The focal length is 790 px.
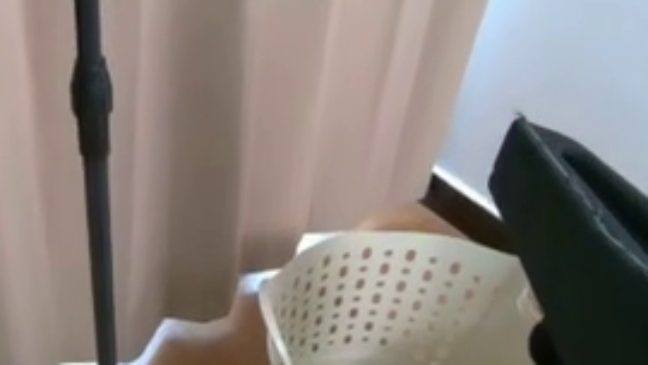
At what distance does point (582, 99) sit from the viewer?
4.873 feet

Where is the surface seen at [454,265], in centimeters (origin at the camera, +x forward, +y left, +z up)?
(132.2, -19.7, -13.2)

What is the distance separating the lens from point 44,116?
0.987 metres

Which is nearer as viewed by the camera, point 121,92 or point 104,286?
point 104,286

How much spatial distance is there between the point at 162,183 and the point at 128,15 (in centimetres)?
33.0

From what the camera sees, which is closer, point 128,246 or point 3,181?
point 3,181

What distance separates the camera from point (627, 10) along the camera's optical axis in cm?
137.3

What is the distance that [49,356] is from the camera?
1.284 m

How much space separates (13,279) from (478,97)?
979mm

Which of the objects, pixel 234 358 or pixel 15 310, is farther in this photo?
pixel 234 358

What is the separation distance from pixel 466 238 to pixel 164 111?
879 mm

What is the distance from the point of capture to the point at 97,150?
2.135ft

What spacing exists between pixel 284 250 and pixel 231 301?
0.566ft

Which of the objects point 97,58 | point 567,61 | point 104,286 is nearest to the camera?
point 97,58

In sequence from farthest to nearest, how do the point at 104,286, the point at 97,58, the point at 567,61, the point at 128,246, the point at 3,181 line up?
the point at 567,61, the point at 128,246, the point at 3,181, the point at 104,286, the point at 97,58

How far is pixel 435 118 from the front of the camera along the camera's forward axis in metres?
1.647

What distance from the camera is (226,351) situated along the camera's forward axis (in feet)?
4.891

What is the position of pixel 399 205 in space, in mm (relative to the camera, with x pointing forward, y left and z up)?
(1789, -152, -50)

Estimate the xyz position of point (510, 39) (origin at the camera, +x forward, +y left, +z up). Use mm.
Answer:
(1539, -326, 261)

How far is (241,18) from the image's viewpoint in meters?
1.072

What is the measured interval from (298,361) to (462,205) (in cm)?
57.0

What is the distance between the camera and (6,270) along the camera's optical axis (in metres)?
1.050

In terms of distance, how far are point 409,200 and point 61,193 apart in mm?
909
